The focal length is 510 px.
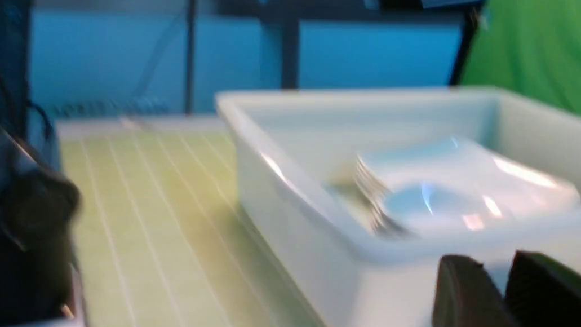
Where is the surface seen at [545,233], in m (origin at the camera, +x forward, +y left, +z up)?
(0.386, -0.194, -0.053)

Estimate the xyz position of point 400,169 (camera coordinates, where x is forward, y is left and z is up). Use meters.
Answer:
(0.701, -0.153, -0.009)

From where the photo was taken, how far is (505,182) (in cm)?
66.4

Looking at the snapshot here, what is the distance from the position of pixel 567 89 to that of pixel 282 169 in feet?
1.959

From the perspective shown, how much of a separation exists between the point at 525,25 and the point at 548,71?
9.5cm

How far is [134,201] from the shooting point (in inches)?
25.23

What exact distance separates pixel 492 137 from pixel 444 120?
9.3cm

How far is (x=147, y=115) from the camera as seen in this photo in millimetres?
933

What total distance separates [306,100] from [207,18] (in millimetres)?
293

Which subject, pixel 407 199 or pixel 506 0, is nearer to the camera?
pixel 407 199

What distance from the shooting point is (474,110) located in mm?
830

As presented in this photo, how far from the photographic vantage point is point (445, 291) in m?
0.098

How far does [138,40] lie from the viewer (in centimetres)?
88.0

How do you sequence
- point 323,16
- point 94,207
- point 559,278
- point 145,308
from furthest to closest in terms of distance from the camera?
point 323,16 → point 94,207 → point 145,308 → point 559,278

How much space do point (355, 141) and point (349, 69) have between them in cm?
27.0

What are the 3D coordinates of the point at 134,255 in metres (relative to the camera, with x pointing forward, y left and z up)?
(0.535, 0.160, -0.095)

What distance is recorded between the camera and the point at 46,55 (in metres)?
0.835

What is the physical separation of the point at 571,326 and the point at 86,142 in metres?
0.804

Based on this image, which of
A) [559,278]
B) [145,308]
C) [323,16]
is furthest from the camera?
[323,16]

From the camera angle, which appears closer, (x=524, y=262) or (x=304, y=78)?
(x=524, y=262)

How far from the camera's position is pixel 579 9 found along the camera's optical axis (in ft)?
2.516

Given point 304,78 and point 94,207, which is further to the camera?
point 304,78

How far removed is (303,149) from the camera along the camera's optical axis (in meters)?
0.748
